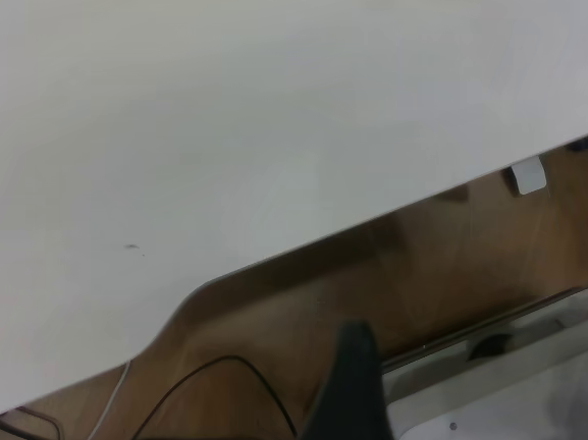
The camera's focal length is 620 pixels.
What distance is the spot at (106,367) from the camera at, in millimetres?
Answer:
324
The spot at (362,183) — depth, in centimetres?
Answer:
36.1
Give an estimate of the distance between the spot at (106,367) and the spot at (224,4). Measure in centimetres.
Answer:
22.1
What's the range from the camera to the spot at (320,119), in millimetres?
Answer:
368
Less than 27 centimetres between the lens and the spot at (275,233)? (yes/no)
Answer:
No
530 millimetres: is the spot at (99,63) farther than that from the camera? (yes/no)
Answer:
No
